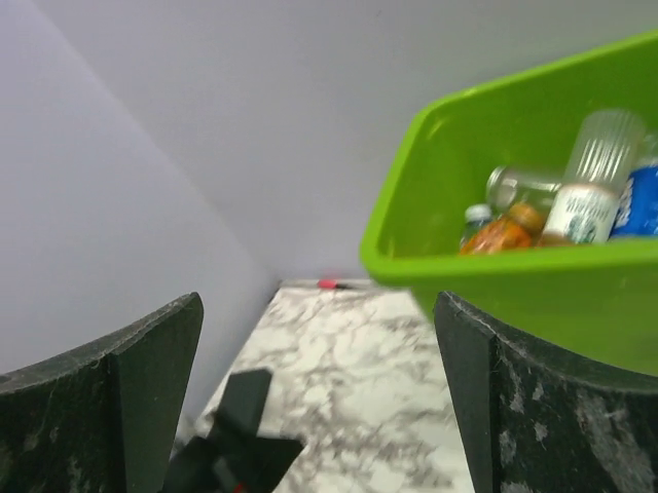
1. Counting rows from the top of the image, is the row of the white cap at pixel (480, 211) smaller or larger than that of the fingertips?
Smaller
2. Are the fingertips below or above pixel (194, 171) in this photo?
Below
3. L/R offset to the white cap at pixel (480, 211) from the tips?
20 centimetres to the right
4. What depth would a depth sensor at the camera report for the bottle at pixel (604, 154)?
37 centimetres
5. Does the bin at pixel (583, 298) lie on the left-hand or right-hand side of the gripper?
Right
